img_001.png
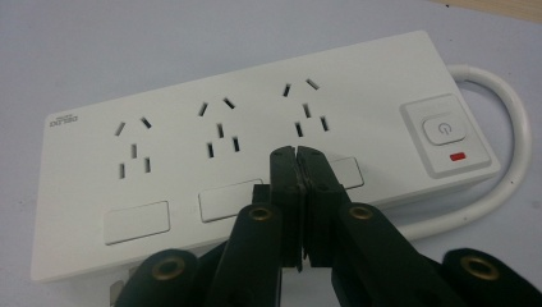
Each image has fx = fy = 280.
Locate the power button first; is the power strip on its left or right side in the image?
Left

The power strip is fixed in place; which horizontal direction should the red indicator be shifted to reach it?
Left

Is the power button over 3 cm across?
No

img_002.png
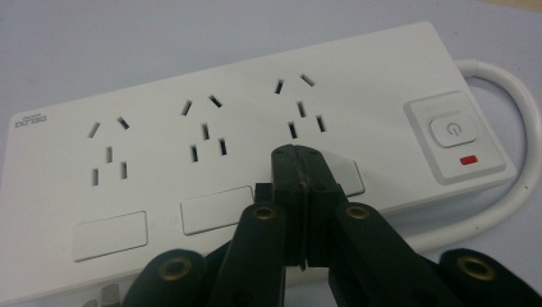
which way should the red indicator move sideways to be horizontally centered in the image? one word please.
Left

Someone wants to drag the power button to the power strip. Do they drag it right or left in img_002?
Left

